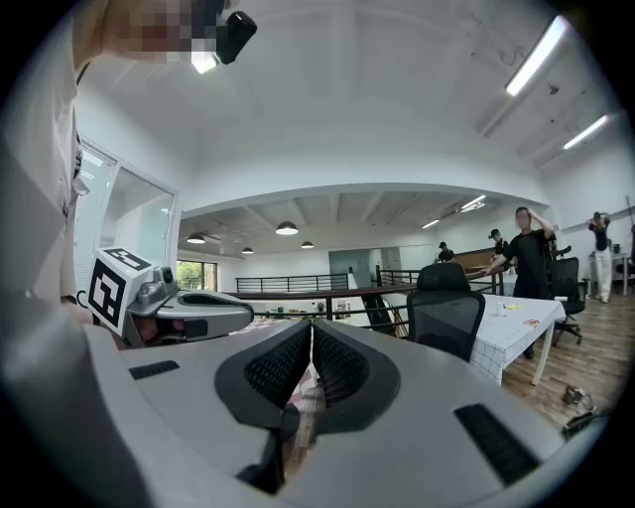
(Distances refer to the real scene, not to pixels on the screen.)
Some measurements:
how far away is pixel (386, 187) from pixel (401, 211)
About 5.25 m.
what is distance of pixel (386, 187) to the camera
About 1.71 m.
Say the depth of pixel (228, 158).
About 1.97 m.
